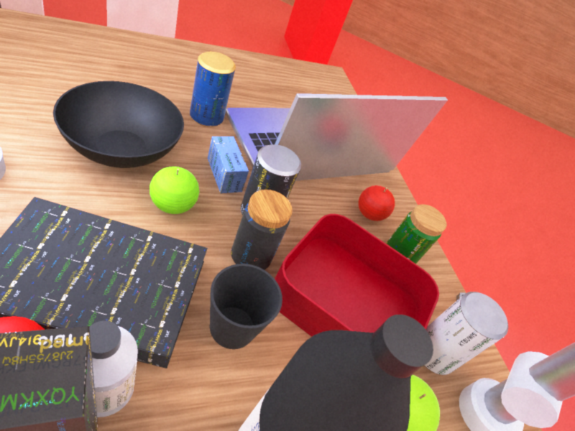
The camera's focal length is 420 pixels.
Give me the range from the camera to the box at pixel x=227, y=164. 66.7cm
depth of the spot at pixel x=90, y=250 51.6cm
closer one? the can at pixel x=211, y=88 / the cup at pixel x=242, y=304 The cup
